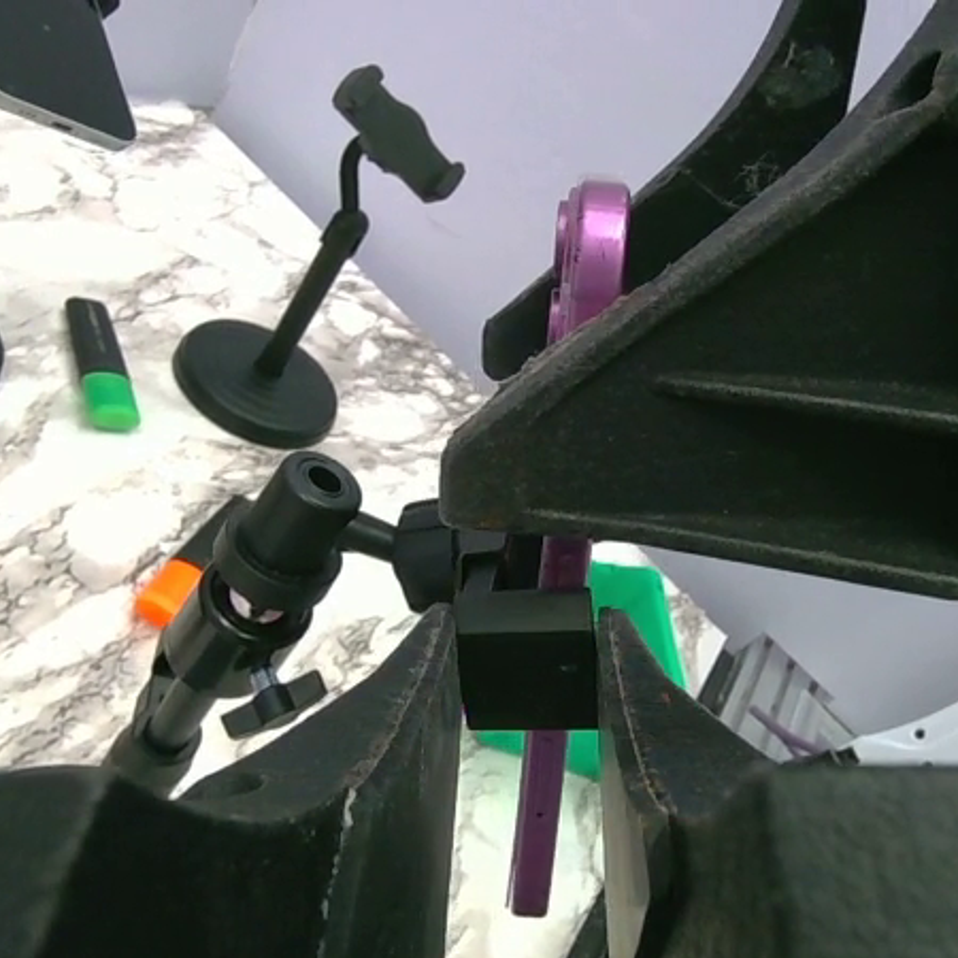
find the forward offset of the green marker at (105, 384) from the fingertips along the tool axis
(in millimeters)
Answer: Looks like 288 mm.
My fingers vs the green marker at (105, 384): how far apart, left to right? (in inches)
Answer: 10.3 in left to line up with the green marker at (105, 384).
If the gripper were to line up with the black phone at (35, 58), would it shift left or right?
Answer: It's left for the black phone at (35, 58).
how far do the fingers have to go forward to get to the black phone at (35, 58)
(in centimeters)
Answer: Roughly 23.7 cm ahead of the tips.
